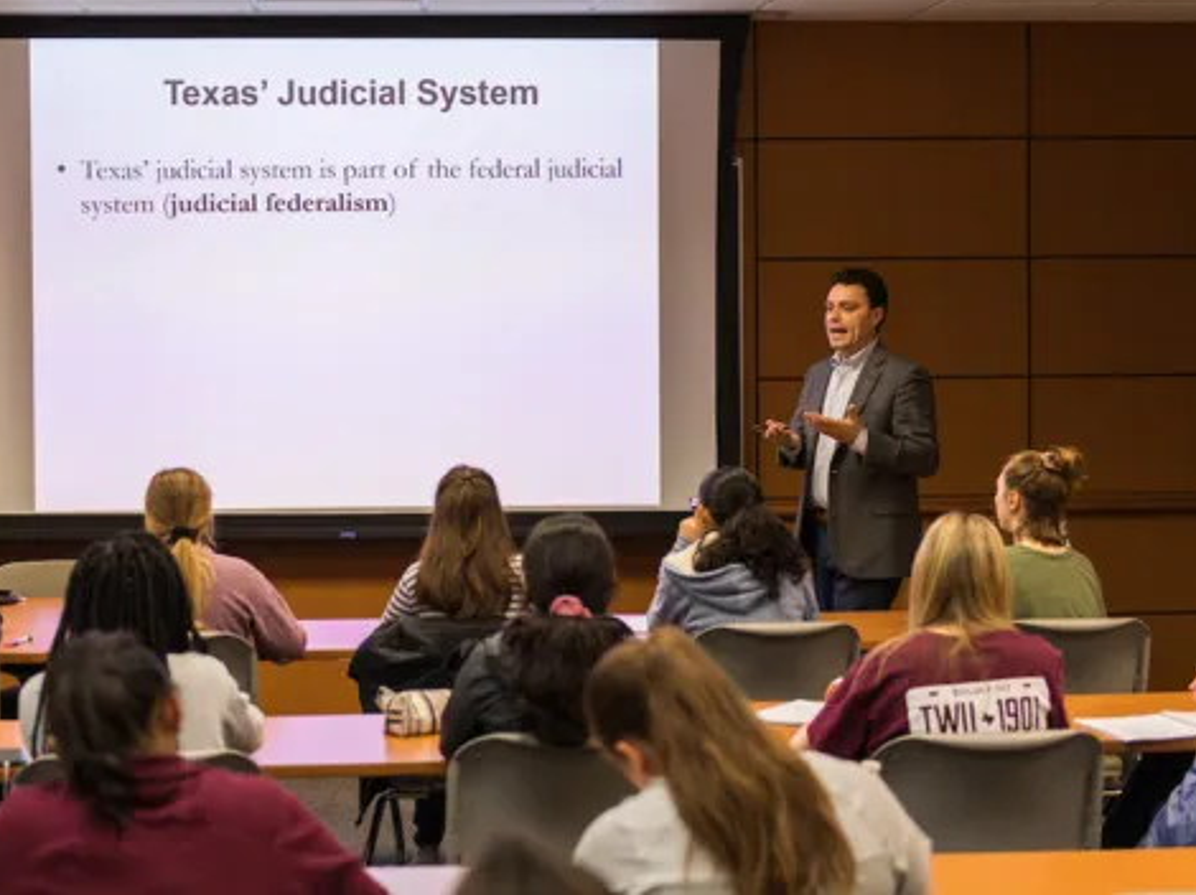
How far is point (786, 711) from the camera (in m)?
4.11
